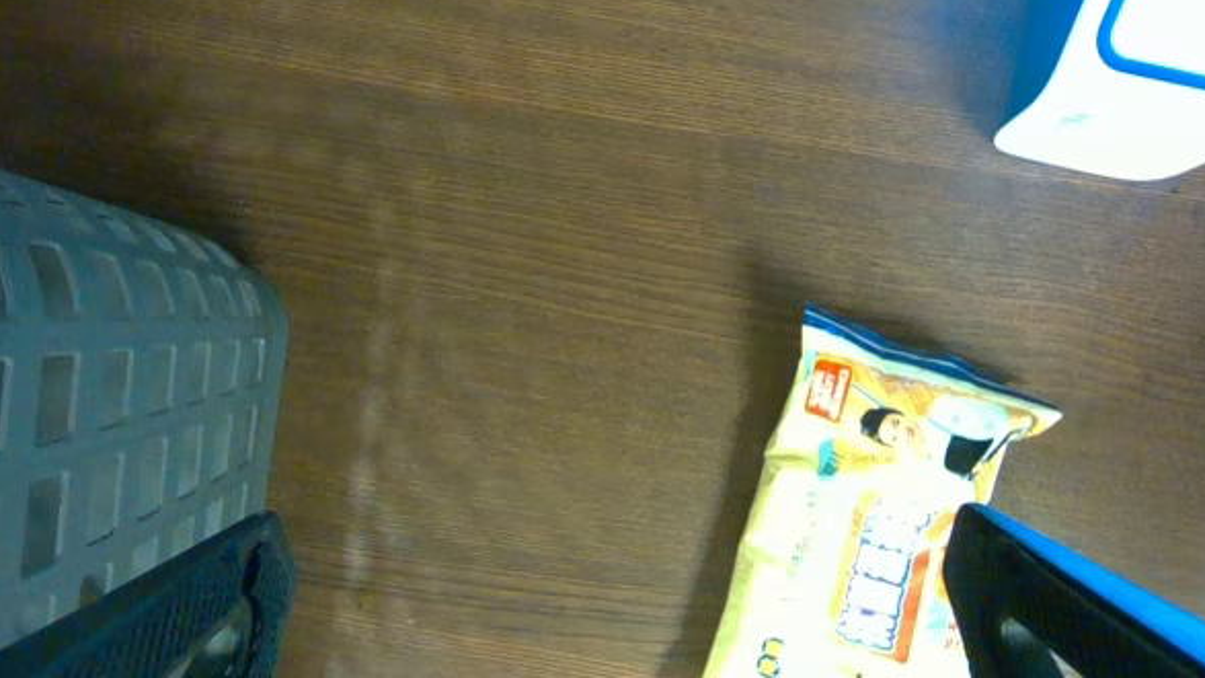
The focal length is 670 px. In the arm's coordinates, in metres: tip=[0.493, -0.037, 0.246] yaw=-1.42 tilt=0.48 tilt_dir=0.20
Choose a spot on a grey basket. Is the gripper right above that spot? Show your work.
Grey basket: at (126, 329)
Where the gripper would land: (637, 386)
Offset right in the picture ≈ -0.158 m
Offset up in the picture ≈ 0.029 m
Picture right, in the arm's axes = (cos(yaw), sin(yaw)) = (cos(-1.42), sin(-1.42)) = (0.150, -0.989)
Picture up, in the arm's axes = (-sin(yaw), cos(yaw)) = (0.989, 0.150)
Move = offset right × picture right + offset up × picture up = -0.158 × (0.150, -0.989) + 0.029 × (0.989, 0.150) = (0.005, 0.161) m
Target = tip + move = (0.493, -0.037) + (0.005, 0.161) = (0.498, 0.124) m
Distance to move = √(0.005² + 0.161²) = 0.161 m
Lined up (within 0.02 m)? 0.161 ≥ 0.02, so no
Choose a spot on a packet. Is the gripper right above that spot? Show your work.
Packet: at (898, 428)
Where the gripper would land: (637, 386)
Offset right in the picture ≈ 0.122 m
Offset up in the picture ≈ -0.016 m
Picture right, in the arm's axes = (cos(yaw), sin(yaw)) = (cos(-1.42), sin(-1.42)) = (0.150, -0.989)
Picture up, in the arm's axes = (-sin(yaw), cos(yaw)) = (0.989, 0.150)
Move = offset right × picture right + offset up × picture up = 0.122 × (0.150, -0.989) + (-0.016) × (0.989, 0.150) = (0.002, -0.123) m
Target = tip + move = (0.493, -0.037) + (0.002, -0.123) = (0.495, -0.160) m
Distance to move = √(0.002² + (-0.123)²) = 0.123 m
Lined up (within 0.02 m)? 0.123 ≥ 0.02, so no
